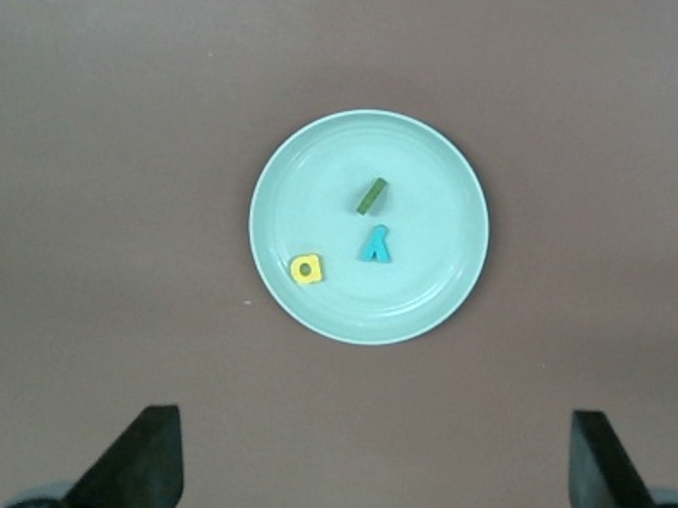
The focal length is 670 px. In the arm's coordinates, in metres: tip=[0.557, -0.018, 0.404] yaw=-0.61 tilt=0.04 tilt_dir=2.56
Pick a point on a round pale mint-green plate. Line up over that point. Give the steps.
Round pale mint-green plate: at (312, 185)
Where the gripper would land: (426, 198)
Offset right in the image ≈ -0.097 m
Offset up in the image ≈ 0.013 m
Image right, in the arm's axes = (cos(yaw), sin(yaw)) = (cos(-0.61), sin(-0.61)) = (0.820, -0.573)
Image up, in the arm's axes = (-sin(yaw), cos(yaw)) = (0.573, 0.820)
Move = offset right × image right + offset up × image up = -0.097 × (0.820, -0.573) + 0.013 × (0.573, 0.820) = (-0.072, 0.066) m
Goal = tip + move = (0.557, -0.018) + (-0.072, 0.066) = (0.485, 0.048) m
Distance to move = √((-0.072)² + 0.066²) = 0.098 m
Lined up before the move (within 0.02 m)? 0.098 ≥ 0.02, so no
